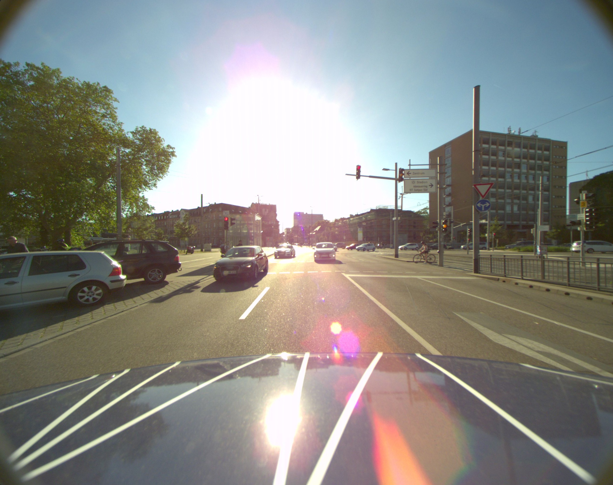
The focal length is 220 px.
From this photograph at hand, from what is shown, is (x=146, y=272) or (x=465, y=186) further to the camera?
(x=465, y=186)

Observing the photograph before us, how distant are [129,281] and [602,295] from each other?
1479 cm

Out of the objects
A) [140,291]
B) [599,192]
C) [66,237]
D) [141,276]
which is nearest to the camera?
[140,291]

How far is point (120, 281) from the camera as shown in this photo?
6.27 meters

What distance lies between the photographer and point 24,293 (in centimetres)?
472

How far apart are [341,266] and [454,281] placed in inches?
242

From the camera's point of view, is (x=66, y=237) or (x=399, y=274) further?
(x=66, y=237)

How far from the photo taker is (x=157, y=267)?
846 centimetres

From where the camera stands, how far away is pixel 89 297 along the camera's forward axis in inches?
214

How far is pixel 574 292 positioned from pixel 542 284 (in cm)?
147

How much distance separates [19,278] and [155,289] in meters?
3.15

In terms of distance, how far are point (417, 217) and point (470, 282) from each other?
258 feet

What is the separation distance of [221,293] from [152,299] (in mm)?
1991

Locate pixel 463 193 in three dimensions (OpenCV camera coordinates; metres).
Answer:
(52.91, -17.40, 73.09)

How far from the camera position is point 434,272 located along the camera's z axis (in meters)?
11.5

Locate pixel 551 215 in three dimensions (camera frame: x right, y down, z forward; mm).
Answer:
(88701, -10553, 78293)

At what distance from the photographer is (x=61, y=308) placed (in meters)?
5.11

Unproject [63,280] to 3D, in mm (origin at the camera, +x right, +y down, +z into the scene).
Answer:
(-5869, 847, 5177)

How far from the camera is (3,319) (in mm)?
4596

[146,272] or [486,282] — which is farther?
[486,282]

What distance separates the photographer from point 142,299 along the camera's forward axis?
660 centimetres

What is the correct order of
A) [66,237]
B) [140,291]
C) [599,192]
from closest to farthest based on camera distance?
[140,291] < [66,237] < [599,192]

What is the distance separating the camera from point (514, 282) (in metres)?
8.36
